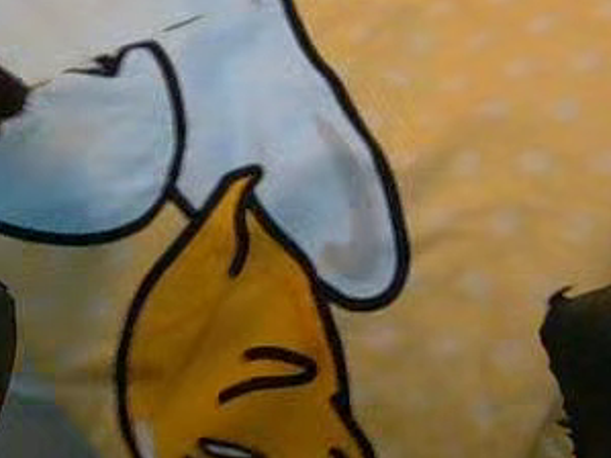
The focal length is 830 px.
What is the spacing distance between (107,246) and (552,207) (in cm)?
18.8

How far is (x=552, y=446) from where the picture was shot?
0.36 meters

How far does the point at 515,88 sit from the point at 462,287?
0.09 m

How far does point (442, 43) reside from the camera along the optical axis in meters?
0.38

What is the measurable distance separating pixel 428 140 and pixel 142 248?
13.2 cm

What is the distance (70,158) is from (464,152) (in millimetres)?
172

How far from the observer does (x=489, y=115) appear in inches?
13.95

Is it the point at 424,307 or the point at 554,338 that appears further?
the point at 424,307

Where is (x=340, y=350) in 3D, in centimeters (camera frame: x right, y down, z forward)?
(1.3, 5.1, 35.1)

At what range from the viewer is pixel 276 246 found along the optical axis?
356mm

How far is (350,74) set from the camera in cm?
37.6

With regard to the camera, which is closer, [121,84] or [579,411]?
[579,411]

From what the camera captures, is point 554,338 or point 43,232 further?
point 43,232

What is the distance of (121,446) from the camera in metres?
0.39

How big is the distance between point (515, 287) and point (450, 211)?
0.128ft

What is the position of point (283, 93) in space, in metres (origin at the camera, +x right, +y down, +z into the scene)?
(-0.011, -0.061, 0.373)

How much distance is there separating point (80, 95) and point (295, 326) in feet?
0.47

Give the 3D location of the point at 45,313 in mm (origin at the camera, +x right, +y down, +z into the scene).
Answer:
(-121, 40, 373)

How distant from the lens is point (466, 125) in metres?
0.35

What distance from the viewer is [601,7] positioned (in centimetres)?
37.4

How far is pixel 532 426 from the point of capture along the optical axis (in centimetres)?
34.1
